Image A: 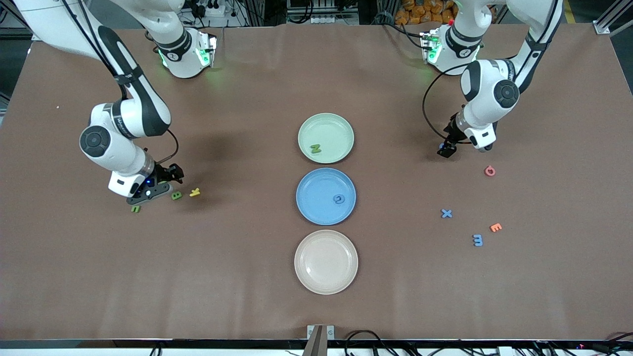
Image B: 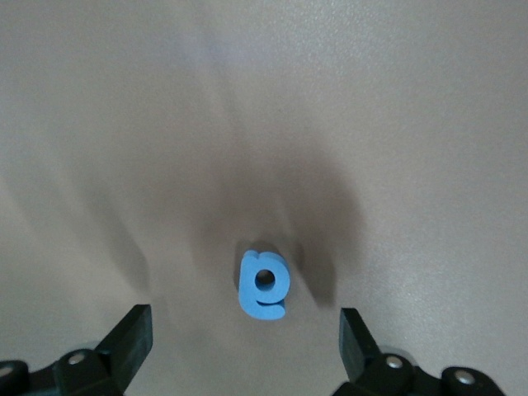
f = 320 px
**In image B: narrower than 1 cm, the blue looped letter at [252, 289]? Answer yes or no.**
no

